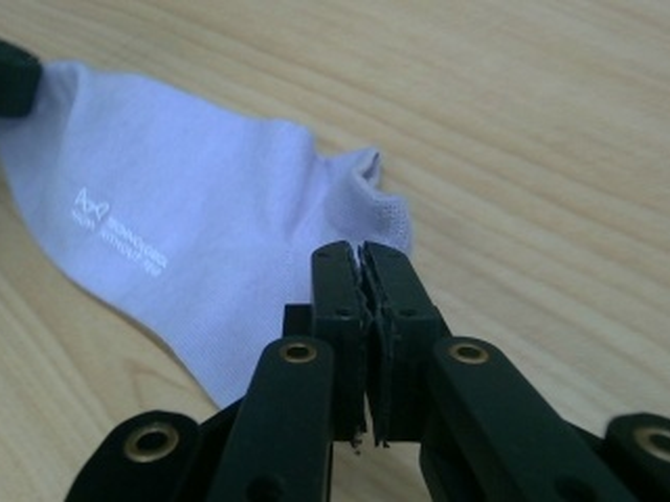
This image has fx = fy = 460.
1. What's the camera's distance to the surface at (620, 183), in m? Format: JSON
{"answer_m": 0.145}
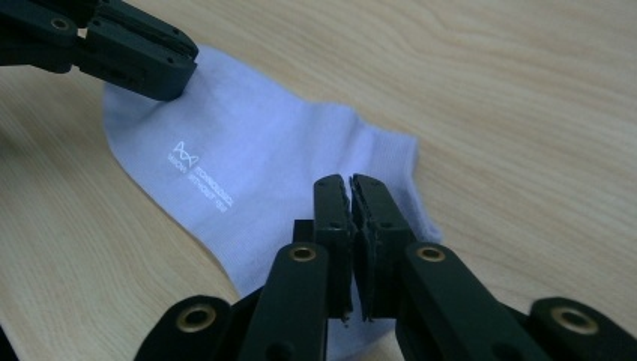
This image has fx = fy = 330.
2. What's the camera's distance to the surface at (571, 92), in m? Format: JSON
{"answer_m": 0.155}
